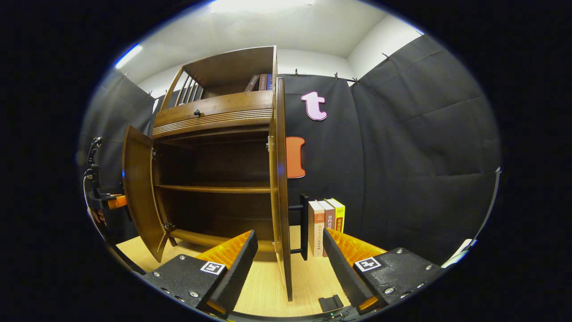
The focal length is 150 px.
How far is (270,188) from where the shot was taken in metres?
0.459

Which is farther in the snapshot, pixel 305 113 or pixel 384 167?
pixel 305 113

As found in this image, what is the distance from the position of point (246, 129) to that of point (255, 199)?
535mm

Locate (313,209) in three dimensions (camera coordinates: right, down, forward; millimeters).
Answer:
(104, 196, 520)

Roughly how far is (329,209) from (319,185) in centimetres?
50.3

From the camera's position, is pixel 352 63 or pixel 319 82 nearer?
pixel 319 82

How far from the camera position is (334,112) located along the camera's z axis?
1.018 m

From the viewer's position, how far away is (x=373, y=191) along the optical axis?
89.5 cm

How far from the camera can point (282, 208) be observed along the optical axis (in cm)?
16.3

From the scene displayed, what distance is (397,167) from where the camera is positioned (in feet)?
2.293

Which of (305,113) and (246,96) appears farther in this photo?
(305,113)

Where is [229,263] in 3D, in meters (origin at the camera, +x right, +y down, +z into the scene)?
(-0.045, 0.087, 0.078)

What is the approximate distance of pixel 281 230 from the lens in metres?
0.162

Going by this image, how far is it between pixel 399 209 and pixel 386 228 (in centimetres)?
19.3

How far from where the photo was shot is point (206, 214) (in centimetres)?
82.4

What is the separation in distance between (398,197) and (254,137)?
932 mm

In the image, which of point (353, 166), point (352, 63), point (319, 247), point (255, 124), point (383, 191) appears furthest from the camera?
point (352, 63)

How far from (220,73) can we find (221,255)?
1049 mm

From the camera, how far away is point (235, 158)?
82.1cm

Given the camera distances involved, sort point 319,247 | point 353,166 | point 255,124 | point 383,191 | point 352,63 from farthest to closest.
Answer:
point 352,63
point 353,166
point 383,191
point 319,247
point 255,124

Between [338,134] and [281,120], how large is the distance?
3.117 ft

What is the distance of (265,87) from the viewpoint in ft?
2.207

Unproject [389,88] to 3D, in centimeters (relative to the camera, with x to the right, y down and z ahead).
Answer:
(72.3, -60.7, 67.7)
